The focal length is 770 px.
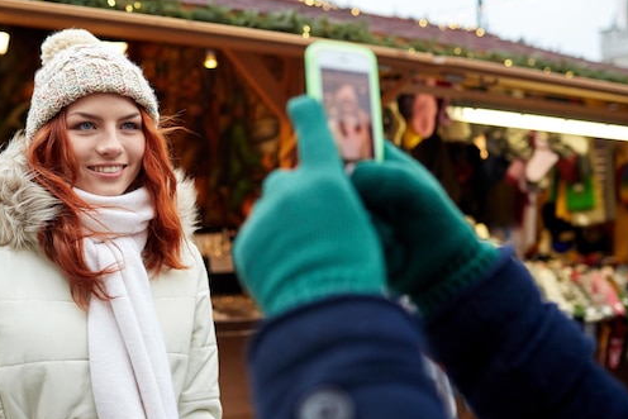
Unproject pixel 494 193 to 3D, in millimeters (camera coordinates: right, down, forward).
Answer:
(1486, -137, 6372)

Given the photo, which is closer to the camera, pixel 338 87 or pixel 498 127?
pixel 338 87

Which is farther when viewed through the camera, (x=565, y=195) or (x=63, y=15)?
(x=565, y=195)

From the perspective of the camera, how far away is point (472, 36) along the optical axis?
24.0 ft

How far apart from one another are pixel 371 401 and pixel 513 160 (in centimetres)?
609

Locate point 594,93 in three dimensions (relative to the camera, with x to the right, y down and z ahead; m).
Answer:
(2.06, -0.86, 5.68)

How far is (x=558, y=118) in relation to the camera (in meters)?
6.01

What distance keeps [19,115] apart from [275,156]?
72.8 inches

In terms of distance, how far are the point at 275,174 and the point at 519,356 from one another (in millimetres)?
320

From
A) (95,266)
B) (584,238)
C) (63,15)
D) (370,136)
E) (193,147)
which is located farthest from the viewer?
(584,238)

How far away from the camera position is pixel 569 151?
650cm

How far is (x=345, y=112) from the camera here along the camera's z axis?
0.84 m

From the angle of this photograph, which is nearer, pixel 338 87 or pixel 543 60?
pixel 338 87

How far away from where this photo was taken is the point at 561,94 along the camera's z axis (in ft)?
20.0

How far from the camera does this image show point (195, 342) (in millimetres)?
1947

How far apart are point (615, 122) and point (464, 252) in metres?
6.01

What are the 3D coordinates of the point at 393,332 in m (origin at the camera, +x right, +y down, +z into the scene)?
(0.06, 0.10, 0.61)

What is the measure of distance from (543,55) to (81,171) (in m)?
6.19

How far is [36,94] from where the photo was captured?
1.98 m

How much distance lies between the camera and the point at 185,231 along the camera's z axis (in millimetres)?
2044

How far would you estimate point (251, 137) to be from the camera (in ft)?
19.2

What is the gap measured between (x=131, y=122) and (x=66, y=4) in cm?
219

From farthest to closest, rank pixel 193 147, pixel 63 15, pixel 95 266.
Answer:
pixel 193 147 → pixel 63 15 → pixel 95 266
